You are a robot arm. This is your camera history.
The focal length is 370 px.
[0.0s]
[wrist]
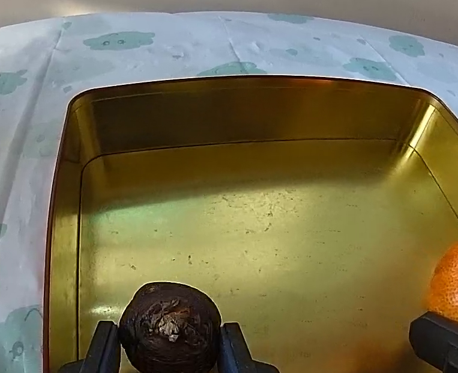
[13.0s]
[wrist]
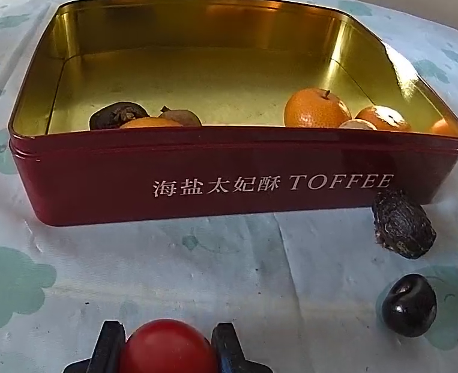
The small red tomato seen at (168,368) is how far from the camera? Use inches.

3.6

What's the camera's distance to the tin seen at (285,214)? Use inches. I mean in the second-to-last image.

7.9

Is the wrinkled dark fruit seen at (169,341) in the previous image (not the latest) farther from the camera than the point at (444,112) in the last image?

No

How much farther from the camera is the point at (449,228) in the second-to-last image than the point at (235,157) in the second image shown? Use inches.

2.4

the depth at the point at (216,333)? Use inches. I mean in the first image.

4.4

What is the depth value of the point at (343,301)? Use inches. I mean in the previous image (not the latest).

6.7

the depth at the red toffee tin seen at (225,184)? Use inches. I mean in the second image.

6.4

